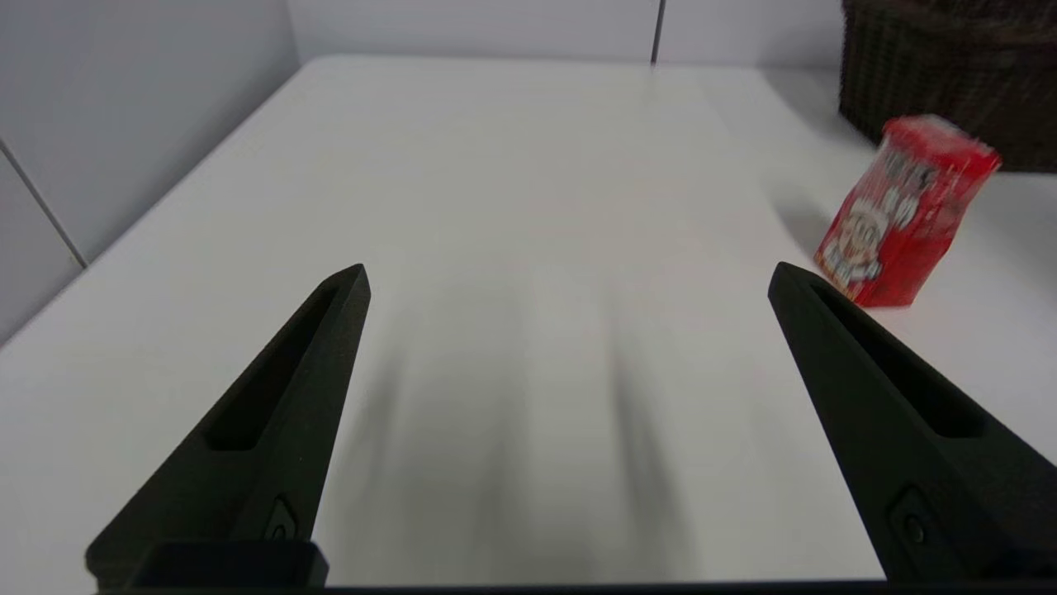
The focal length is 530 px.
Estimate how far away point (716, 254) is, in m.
0.321
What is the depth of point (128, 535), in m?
0.062
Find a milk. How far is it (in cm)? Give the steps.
Location: (905, 216)
Edge pixels: (855, 184), (951, 242)
Apparent size = sqrt((951 - 855)**2 + (242 - 184)**2) = 112 px
Actual size ~ 5.3 cm
Distance from the camera = focal length * actual size / apparent size = 530 * 5.3 / 112 = 25.1 cm
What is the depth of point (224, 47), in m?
0.455
